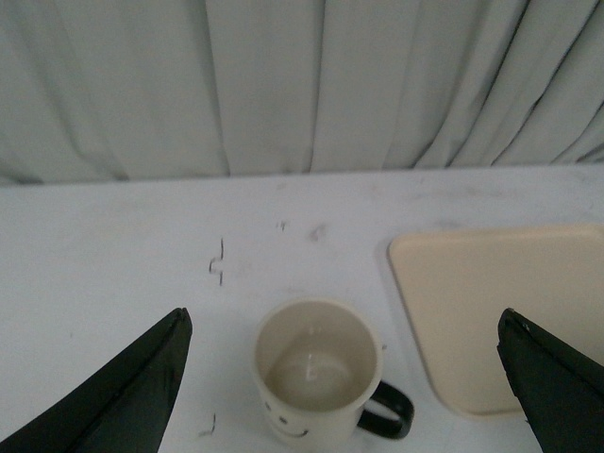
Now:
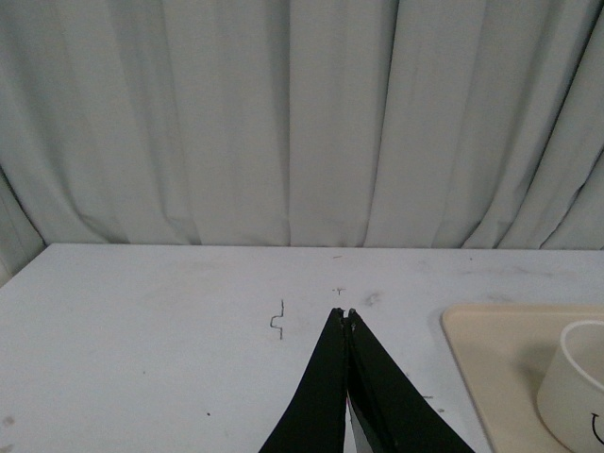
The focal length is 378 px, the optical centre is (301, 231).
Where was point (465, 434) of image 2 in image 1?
[406, 370]
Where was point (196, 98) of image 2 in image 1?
[83, 0]
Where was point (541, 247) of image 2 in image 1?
[493, 164]
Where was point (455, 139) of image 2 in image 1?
[406, 48]
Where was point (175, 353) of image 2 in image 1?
[104, 310]
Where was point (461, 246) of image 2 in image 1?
[414, 166]
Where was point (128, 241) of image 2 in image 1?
[41, 180]
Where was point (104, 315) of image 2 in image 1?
[19, 273]
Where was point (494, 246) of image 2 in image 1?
[447, 165]
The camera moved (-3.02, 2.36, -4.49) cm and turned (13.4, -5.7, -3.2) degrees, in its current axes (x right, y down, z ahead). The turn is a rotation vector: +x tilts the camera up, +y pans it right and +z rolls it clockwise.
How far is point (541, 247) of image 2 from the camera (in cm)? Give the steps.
Same point in image 1: (493, 164)
Lens distortion: small
Without the rotation = (493, 164) rotated by (-13.4, 5.7, 3.2) degrees = (542, 264)
Parallax in y = 264 − 247 = 17 px
Pixels from centre = 264 − 231 = 33 px
Depth = (focal length × move down − pixels from centre × move ahead) ÷ parallax = (378 × 2.36 − 33 × (-4.49)) ÷ 17 = (892.08 − (-148.17)) ÷ 17 = 1040.25 ÷ 17 = 61.2 cm
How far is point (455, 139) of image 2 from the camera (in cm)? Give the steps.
Same point in image 1: (406, 48)
Lens distortion: small
Without the rotation = (406, 48) rotated by (-13.4, 5.7, 3.2) degrees = (445, 150)
Parallax in y = 150 − 139 = 11 px
Pixels from centre = 150 − 231 = -81 px
Depth = (focal length × move down − pixels from centre × move ahead) ÷ parallax = (378 × 2.36 − (-81) × (-4.49)) ÷ 11 = (892.08 − 363.69) ÷ 11 = 528.39 ÷ 11 = 48.0 cm
